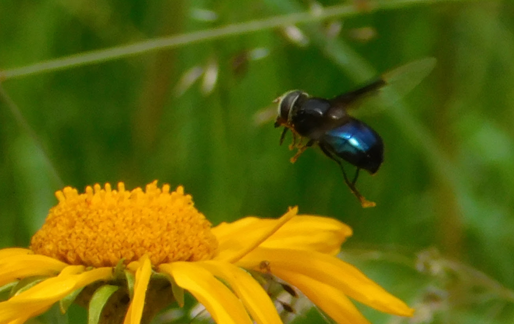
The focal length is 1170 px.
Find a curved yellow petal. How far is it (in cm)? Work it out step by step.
Pixel: (327, 275)
Opposite edges: (253, 250), (412, 310)
Size in the image = sqrt((412 - 253)^2 + (310 - 250)^2) = 170 px
Actual size: about 1.7 cm
Depth = focal length * actual size / size in the image = 1170 * 1.7 / 170 = 11.7 cm
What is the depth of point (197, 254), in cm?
12.2
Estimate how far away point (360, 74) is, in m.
0.174
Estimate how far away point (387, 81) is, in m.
0.141
